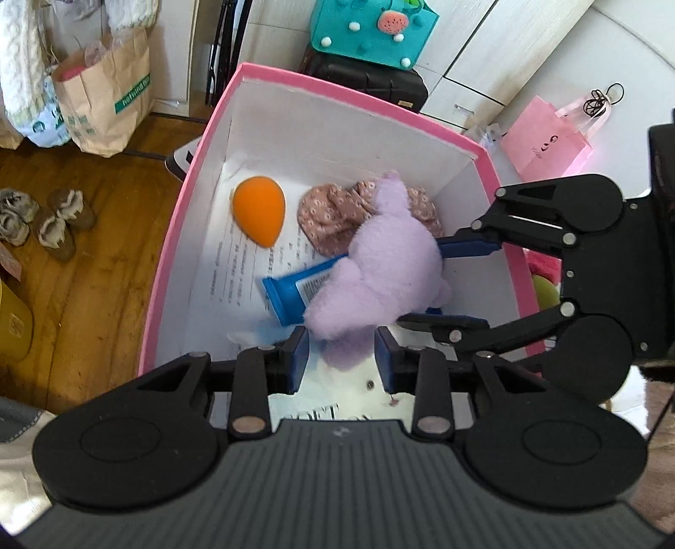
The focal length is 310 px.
pixel [337, 227] distance from viewpoint = 25.2cm.
less depth (the brown paper bag located at [105, 97] vs the orange sponge egg located at [259, 215]) = The orange sponge egg.
lens-to-pink box located at [176, 236] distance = 11.3cm.
point-to-point distance the blue tube located at [291, 291]–the pink box located at [176, 236] = 10.1cm.
